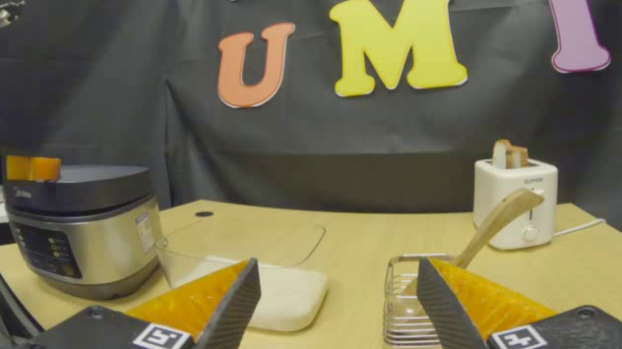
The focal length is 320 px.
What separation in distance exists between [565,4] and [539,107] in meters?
0.31

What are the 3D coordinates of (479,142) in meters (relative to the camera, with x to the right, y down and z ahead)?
(0.399, -0.082, 0.692)

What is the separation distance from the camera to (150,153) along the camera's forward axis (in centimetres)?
122.4

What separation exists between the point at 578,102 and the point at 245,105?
3.235 feet

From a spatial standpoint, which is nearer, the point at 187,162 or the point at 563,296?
the point at 563,296

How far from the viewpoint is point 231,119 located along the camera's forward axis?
1.09m

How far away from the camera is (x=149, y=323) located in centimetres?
7.7

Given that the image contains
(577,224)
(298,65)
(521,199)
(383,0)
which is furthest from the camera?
(298,65)

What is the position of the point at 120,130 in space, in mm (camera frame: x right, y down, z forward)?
(-752, -178, 1106)

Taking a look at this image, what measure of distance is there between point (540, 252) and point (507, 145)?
0.26 m

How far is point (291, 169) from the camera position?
38.69 inches

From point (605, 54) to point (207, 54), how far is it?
1.31 meters

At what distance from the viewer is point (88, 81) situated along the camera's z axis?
3.283 feet

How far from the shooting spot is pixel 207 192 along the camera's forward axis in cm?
120.7

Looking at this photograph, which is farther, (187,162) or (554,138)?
(187,162)

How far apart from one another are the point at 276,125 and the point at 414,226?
1.778 ft

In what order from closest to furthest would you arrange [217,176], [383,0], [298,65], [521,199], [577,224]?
[521,199] < [577,224] < [383,0] < [298,65] < [217,176]

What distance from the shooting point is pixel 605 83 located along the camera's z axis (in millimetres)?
489

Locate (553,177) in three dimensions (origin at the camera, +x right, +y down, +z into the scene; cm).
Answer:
(41.8, 1.6, 45.0)

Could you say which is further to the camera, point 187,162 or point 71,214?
point 187,162

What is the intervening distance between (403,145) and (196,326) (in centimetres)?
76.7

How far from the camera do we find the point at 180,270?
0.34m

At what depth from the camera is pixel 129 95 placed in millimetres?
1126
